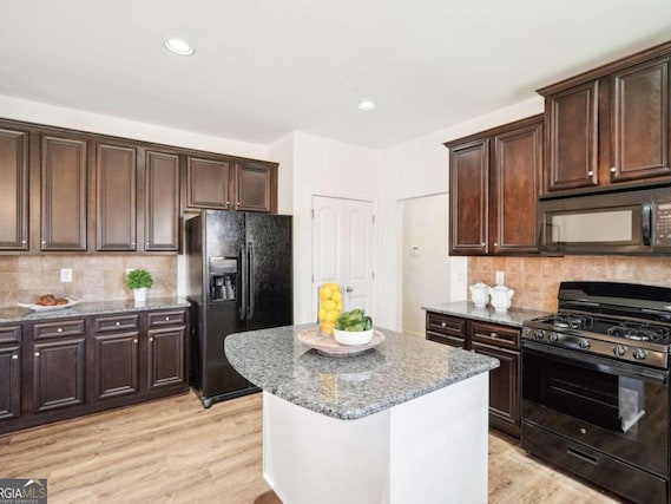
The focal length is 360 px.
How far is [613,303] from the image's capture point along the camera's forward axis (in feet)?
8.06

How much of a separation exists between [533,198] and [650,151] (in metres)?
0.77

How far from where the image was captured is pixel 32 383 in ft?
9.71

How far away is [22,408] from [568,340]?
13.3 ft

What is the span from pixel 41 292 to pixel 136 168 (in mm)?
1426

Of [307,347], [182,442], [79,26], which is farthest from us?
[182,442]

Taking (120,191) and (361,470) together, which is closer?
(361,470)

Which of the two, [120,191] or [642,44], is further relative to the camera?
[120,191]

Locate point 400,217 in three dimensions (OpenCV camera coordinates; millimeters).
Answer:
(840, -440, 4568)

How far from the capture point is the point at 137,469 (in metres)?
2.43

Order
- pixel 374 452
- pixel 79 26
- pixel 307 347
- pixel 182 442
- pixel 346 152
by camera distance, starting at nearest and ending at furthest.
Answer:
pixel 374 452 → pixel 307 347 → pixel 79 26 → pixel 182 442 → pixel 346 152

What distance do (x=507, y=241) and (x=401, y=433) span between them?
2127 millimetres

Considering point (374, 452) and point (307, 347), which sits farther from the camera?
point (307, 347)

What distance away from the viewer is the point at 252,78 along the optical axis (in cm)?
277

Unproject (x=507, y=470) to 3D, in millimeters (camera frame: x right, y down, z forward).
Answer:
(1139, 1439, 2318)

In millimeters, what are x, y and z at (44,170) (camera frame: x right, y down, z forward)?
(-2488, -697, 3165)

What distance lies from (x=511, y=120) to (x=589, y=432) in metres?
2.51

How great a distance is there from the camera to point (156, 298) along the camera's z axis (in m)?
3.90

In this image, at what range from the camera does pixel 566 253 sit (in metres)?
2.47

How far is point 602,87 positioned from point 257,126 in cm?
303

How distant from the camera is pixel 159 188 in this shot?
3.67 metres

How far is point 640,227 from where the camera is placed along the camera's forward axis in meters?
2.09

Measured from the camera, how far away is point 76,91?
3.06m
